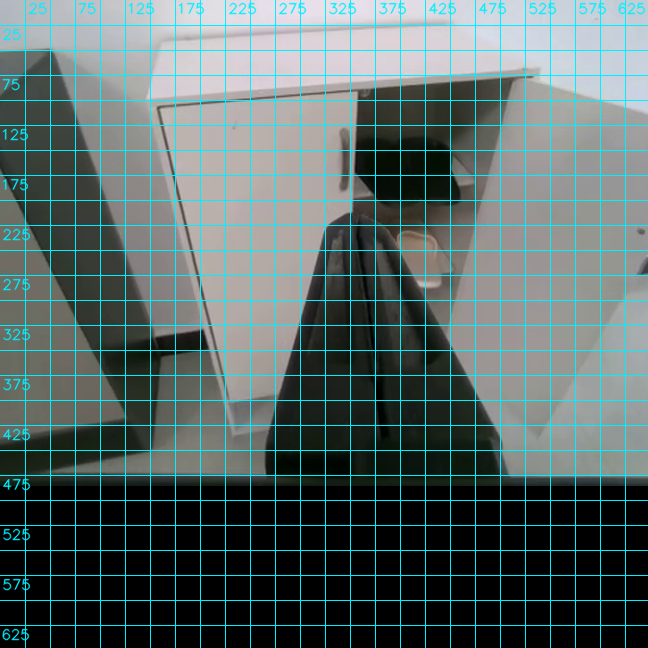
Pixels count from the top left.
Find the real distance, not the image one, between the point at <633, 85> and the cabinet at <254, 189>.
Around 91.4 cm
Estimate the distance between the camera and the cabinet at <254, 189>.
Around 60.9 cm
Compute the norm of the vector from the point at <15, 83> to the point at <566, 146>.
Around 70.4 cm
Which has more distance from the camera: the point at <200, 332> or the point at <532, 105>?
The point at <200, 332>
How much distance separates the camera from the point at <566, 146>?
Around 57.5 cm
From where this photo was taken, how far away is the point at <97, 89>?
Around 74.7 cm
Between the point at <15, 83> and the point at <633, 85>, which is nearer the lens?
The point at <15, 83>
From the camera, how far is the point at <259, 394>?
Around 89.9 cm
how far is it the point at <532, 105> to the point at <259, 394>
Around 70.3 cm
